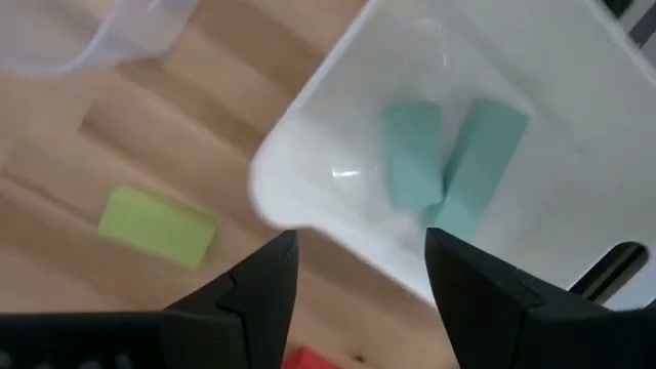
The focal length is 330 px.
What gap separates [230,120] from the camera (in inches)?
7.86

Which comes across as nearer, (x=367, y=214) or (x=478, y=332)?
(x=478, y=332)

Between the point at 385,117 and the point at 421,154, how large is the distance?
31mm

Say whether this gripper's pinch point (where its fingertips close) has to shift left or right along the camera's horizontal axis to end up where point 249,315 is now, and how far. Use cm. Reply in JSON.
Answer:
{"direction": "left", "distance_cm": 2.7}

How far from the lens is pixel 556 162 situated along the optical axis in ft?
0.752

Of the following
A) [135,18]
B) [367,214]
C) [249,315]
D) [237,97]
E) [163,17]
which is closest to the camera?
[249,315]

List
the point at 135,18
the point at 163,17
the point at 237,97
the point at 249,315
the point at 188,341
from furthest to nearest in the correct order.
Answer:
the point at 237,97 > the point at 163,17 > the point at 135,18 > the point at 249,315 > the point at 188,341

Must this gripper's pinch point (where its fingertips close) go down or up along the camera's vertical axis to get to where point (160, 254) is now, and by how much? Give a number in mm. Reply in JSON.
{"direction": "down", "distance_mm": 24}

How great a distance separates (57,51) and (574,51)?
0.958 ft

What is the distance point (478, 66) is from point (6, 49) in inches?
10.33

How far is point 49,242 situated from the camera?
0.208m

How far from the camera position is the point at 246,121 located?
0.201 m

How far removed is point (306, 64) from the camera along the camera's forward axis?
196 millimetres

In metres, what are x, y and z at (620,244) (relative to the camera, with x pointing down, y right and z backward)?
(0.044, 0.211, -0.243)

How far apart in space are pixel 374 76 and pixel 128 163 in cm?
15.8

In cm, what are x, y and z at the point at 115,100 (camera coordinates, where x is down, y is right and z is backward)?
(-4.8, -12.6, -18.9)

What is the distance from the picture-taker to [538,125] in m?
0.217

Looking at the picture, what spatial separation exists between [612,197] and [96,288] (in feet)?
1.187

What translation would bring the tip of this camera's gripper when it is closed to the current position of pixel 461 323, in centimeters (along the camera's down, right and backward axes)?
(1.6, 2.1, 2.7)

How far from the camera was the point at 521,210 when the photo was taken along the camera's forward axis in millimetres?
240

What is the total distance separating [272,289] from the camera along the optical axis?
2.98 inches

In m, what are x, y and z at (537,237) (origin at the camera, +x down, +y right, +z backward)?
(0.039, 0.150, -0.244)

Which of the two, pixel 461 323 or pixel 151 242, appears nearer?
pixel 461 323

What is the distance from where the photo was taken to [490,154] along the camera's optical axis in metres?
0.202

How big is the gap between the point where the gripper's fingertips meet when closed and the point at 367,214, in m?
0.120

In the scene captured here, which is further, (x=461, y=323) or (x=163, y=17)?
(x=163, y=17)

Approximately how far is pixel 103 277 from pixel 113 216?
0.184 ft
